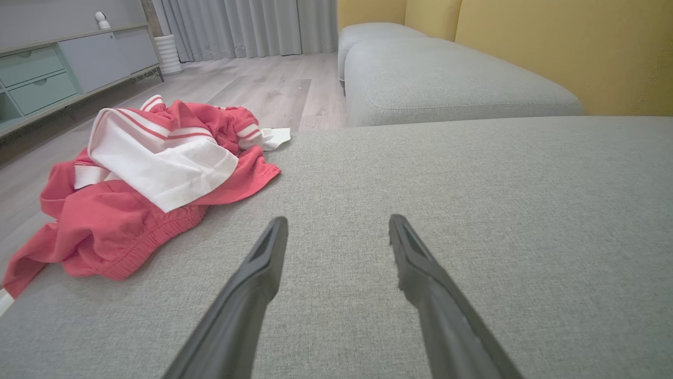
What depth would a depth sensor at the camera report for the spot at (141,317)?
182 millimeters

Estimate depth: the spot at (94,107).
2038 millimeters

Guess how far the garment seen at (129,211) is from the lens.
223 millimeters

Quick sanity check: the spot at (52,199) more than 200 millimeters out from the camera? Answer yes or no.
yes

Note to self: check how much farther the spot at (253,131) is from the camera than the spot at (276,256).
260 millimeters

Tell me which of the low cabinet seen at (59,67) and the spot at (464,80) sits nearer to the lens.
the spot at (464,80)

depth from camera for the spot at (69,122)
1777 millimeters

Calculate the distance from the low cabinet seen at (59,67) to the garment seen at (129,211).
2195 millimeters

